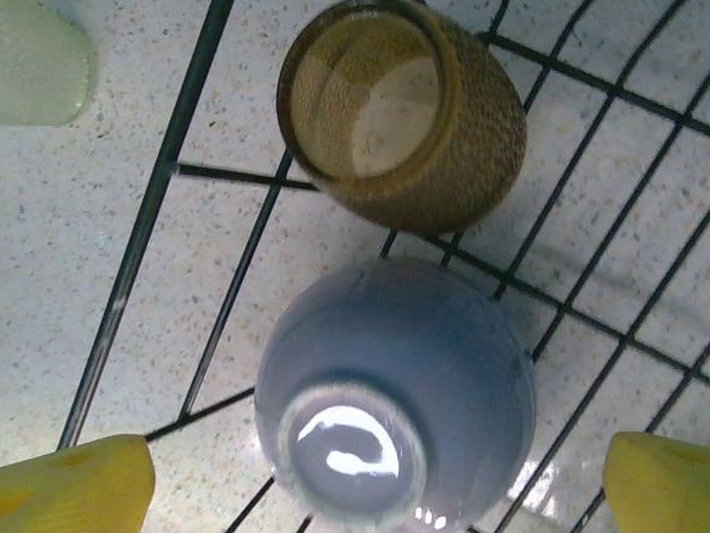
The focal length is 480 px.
From the camera's point of view, is the pale cup at pixel (26, 56) more than 400 millimetres away?
=> No
Please compute the straight-line distance between the pale cup at pixel (26, 56) and the lilac bowl at pixel (392, 400). Answer in a sentence.
=> Between the pale cup at pixel (26, 56) and the lilac bowl at pixel (392, 400), the distance is 243 millimetres.
Where along the depth axis is the brown cup at pixel (405, 111), counting from the camera? Answer in a sentence.
=> In this image, the depth of the brown cup at pixel (405, 111) is roughly 221 millimetres.
